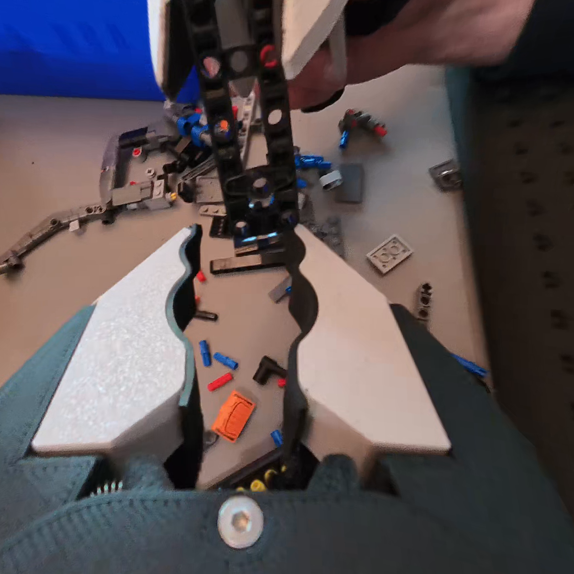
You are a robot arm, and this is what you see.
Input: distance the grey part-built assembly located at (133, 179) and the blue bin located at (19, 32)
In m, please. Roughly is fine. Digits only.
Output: 0.14
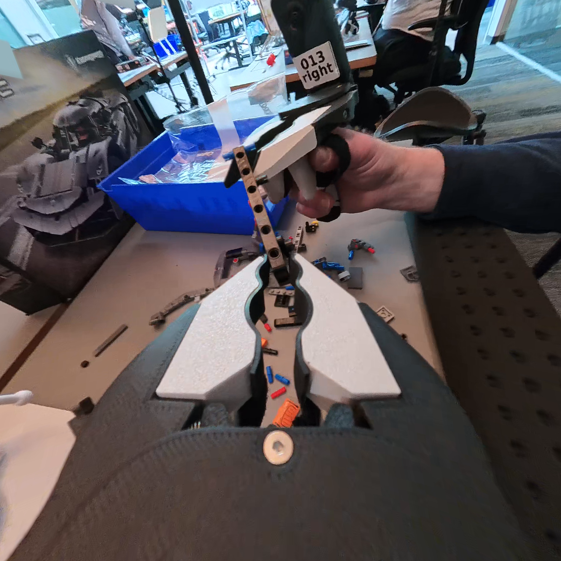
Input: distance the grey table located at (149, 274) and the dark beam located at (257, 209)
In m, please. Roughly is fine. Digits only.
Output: 0.31
